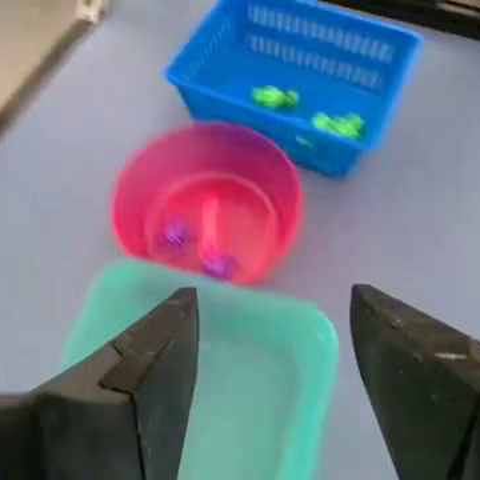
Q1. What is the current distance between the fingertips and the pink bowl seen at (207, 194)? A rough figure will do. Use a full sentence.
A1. The pink bowl lies roughly 219 mm from the fingertips.

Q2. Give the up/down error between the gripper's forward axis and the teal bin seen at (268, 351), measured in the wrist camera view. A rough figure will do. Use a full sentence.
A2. The TCP, moving up or down in the tool frame to center on the teal bin, needs to go 105 mm down.

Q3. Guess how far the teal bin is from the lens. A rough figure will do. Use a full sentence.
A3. The z-distance from the camera to the teal bin is 271 mm.

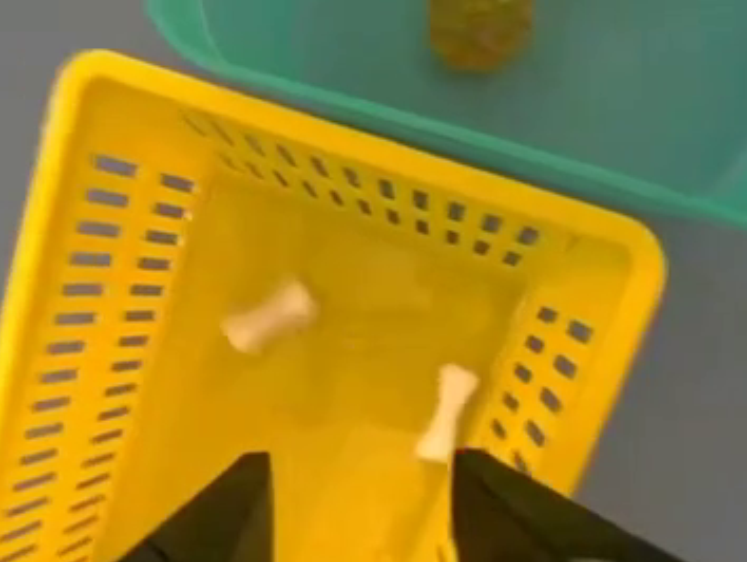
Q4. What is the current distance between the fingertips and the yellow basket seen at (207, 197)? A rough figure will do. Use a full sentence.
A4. The yellow basket lies roughly 103 mm from the fingertips.

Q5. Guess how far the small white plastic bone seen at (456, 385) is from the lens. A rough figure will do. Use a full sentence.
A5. The z-distance from the camera to the small white plastic bone seen at (456, 385) is 170 mm.

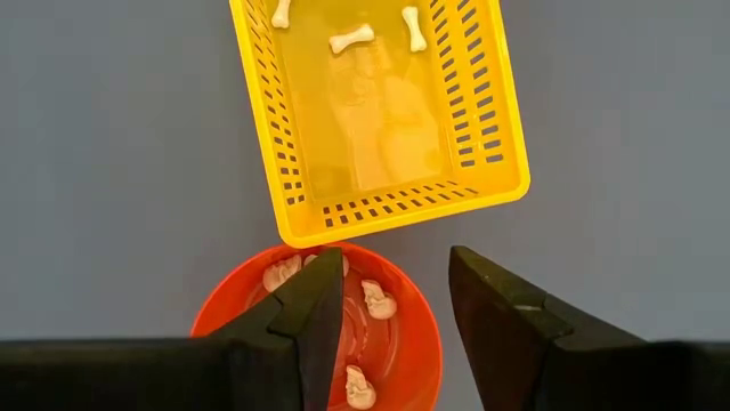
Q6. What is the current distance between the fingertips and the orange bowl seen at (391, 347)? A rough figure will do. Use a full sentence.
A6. The orange bowl lies roughly 117 mm from the fingertips.

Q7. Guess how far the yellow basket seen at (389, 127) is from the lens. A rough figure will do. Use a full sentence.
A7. The z-distance from the camera to the yellow basket is 213 mm.

